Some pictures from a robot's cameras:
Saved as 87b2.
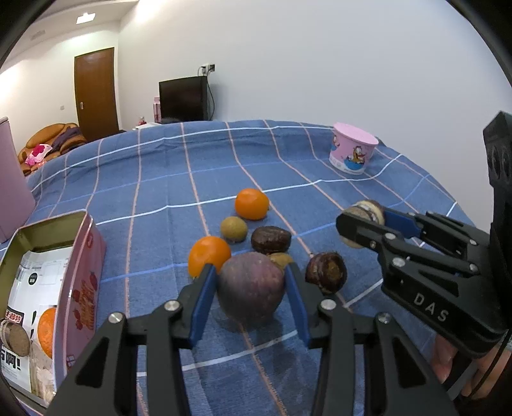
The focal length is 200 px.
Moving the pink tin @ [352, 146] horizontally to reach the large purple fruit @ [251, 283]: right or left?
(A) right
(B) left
B
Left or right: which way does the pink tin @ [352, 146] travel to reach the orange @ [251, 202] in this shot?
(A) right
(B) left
B
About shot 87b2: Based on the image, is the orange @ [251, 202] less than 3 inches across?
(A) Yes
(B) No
A
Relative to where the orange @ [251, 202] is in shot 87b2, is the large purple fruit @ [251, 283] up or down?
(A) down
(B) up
A
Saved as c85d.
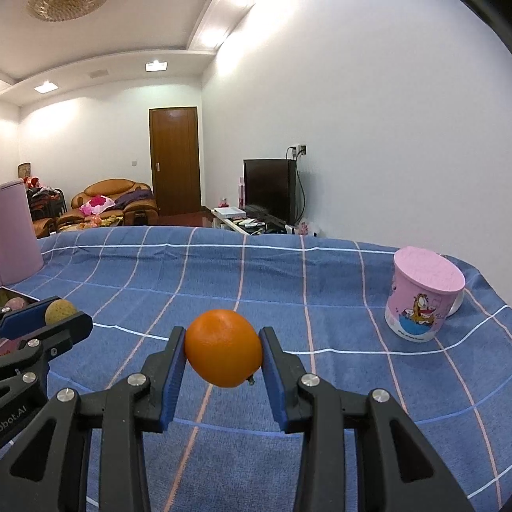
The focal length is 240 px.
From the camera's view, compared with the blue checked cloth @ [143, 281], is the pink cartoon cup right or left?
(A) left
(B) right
B
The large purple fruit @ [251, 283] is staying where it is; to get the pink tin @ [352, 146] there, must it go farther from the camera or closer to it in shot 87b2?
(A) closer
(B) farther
A
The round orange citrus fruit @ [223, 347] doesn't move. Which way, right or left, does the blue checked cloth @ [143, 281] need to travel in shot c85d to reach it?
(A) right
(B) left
A
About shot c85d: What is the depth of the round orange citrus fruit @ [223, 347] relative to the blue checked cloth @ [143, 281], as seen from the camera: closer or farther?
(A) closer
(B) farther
A
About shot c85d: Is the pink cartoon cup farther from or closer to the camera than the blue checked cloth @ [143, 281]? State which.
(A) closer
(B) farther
A
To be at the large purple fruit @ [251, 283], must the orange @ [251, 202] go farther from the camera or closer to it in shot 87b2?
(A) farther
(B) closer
B
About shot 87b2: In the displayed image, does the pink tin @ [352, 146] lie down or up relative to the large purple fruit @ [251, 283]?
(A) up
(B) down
A
